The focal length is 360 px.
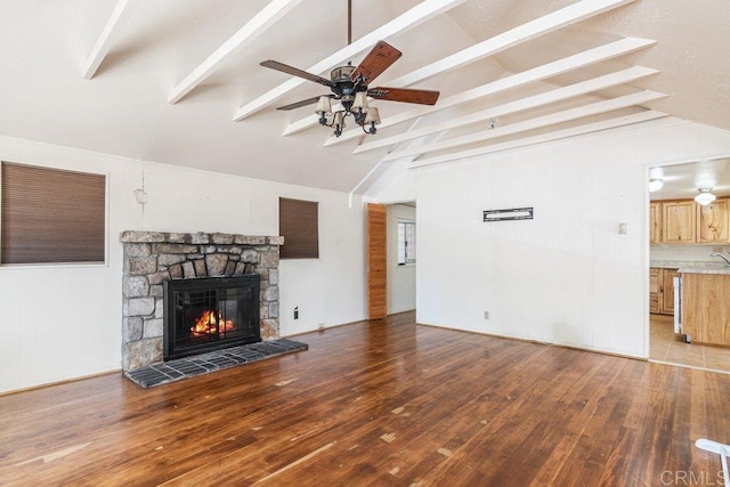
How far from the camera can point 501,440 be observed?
2.49 m

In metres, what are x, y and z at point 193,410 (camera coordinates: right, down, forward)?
(-1.40, 1.36, 2.95)

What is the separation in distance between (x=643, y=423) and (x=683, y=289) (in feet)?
11.2

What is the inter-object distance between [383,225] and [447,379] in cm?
374

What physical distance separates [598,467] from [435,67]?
310 cm

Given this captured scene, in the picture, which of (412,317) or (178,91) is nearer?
(178,91)

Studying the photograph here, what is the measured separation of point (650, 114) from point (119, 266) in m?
6.14

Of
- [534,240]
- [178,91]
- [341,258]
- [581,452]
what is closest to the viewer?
[581,452]

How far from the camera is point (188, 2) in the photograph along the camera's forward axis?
2639 mm

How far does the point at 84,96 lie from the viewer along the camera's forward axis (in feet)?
10.4

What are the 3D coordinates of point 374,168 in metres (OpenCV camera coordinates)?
(0.17, -1.29, 6.20)

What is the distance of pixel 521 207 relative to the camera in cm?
527

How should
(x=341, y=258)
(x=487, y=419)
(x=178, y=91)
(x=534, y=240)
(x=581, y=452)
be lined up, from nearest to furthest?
(x=581, y=452)
(x=487, y=419)
(x=178, y=91)
(x=534, y=240)
(x=341, y=258)

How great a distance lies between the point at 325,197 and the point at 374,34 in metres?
3.76

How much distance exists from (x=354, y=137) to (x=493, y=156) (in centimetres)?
222

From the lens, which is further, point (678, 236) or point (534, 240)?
point (678, 236)

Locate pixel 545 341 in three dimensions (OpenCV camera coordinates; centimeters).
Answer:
(252, 137, 503)

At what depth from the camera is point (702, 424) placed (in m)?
2.70

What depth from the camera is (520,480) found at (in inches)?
81.1

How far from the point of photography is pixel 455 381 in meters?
3.58

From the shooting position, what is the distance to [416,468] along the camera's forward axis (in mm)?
2174

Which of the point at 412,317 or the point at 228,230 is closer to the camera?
the point at 228,230

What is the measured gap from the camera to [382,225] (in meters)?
6.90
